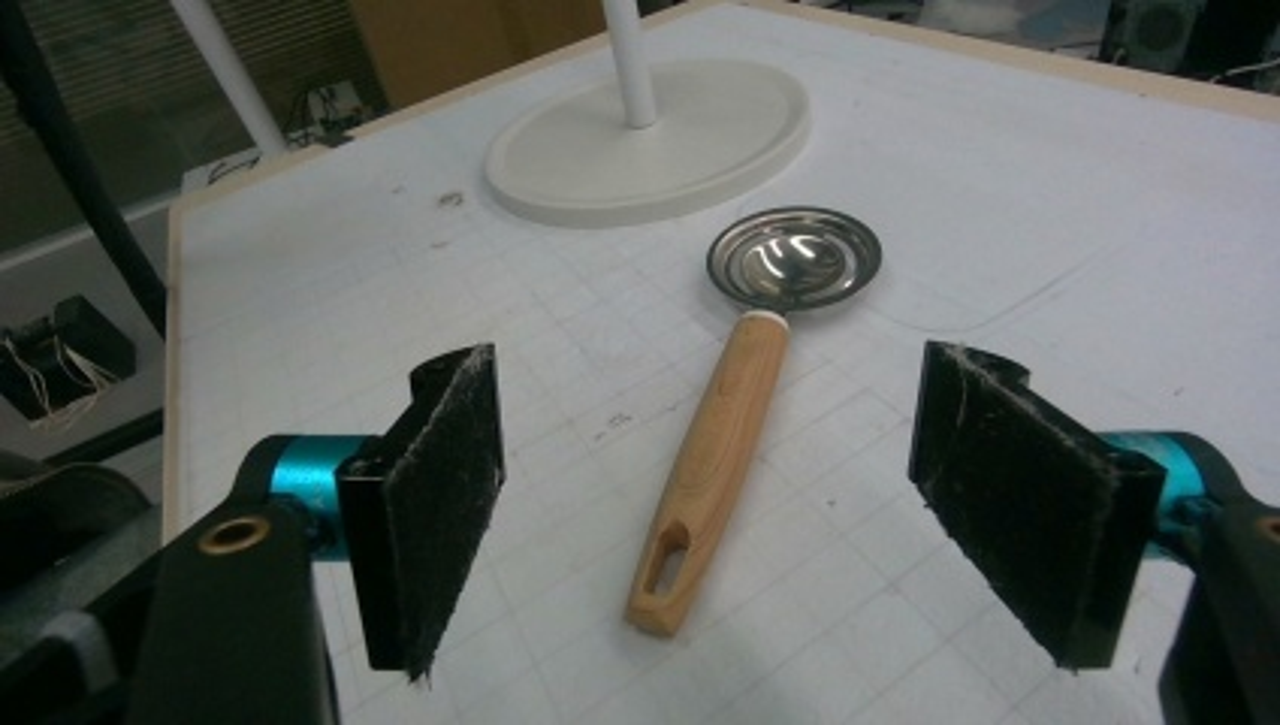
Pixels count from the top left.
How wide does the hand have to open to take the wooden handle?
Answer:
0.02 m.
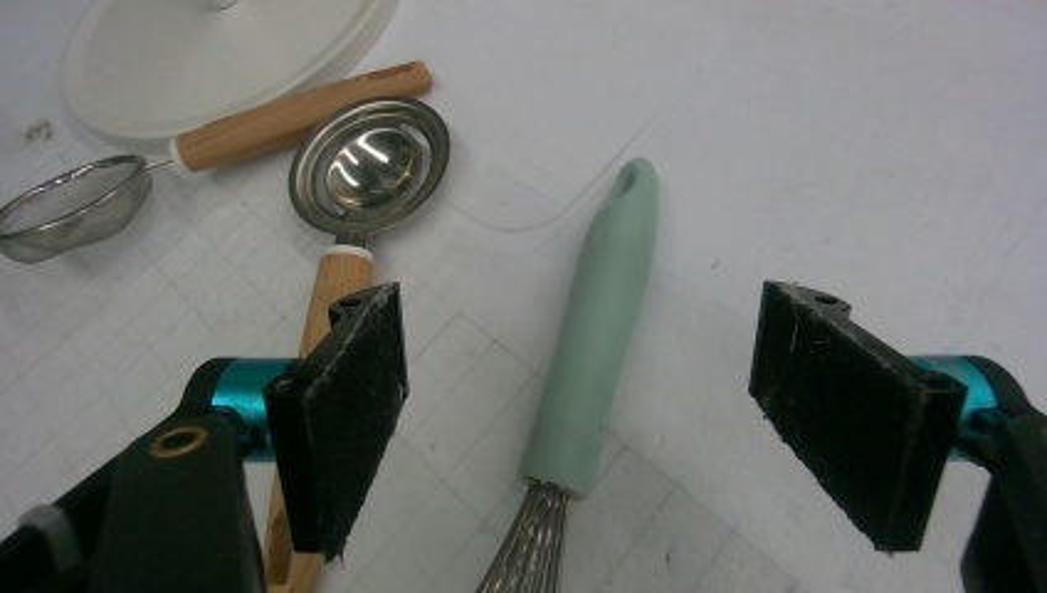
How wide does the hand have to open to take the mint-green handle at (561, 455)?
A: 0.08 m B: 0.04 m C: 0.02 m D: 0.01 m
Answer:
C: 0.02 m
